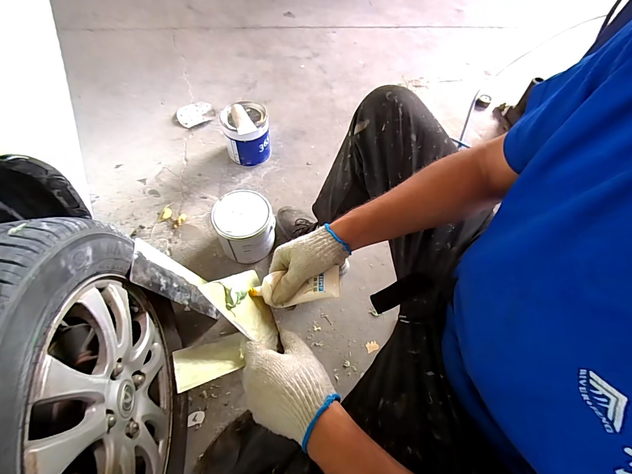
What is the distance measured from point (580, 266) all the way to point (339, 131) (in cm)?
103.8

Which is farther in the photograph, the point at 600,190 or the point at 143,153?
the point at 143,153

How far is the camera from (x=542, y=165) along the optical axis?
0.273 m

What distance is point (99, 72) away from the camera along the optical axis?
4.316 feet

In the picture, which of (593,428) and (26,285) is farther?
(26,285)

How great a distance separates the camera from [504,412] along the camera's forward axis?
26.0cm

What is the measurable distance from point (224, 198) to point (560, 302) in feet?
2.385

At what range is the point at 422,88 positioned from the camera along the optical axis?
52.23 inches

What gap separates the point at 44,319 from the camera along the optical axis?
0.312 meters

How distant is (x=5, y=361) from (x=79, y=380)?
0.117 meters

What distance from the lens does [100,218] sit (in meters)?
0.923

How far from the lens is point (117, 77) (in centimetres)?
129.5

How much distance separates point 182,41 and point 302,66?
0.582 meters

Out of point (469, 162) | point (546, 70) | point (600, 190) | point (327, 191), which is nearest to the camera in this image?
point (600, 190)

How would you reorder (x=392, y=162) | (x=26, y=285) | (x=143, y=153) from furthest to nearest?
(x=143, y=153), (x=392, y=162), (x=26, y=285)

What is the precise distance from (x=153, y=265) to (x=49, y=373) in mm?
278

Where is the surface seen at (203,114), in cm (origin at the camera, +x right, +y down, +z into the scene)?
(-43.7, -47.4, 115.7)

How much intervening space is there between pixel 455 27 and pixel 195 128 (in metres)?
1.500

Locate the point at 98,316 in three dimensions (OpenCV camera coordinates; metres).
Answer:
(-0.304, 0.111, 0.417)

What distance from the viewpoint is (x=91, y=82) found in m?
1.275

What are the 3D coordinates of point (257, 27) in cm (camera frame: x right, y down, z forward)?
(-30.0, -107.2, 152.9)

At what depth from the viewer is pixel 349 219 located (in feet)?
1.327

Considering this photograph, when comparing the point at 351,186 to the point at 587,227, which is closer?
the point at 587,227
